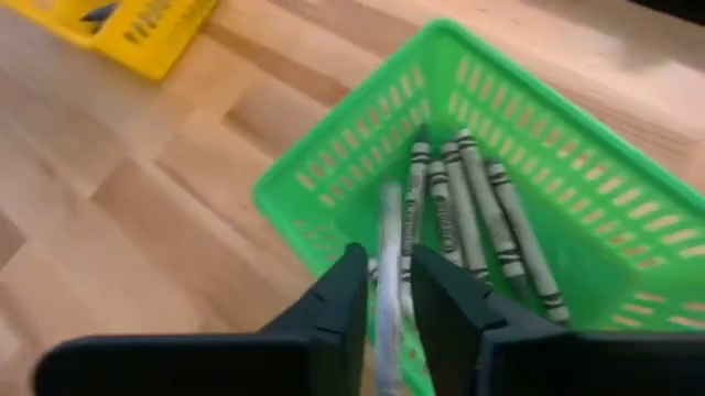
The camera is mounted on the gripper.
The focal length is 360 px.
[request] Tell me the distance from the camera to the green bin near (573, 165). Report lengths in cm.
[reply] 14.7
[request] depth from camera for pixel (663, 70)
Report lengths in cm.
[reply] 18.4
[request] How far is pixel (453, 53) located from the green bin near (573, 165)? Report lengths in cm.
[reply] 7.0
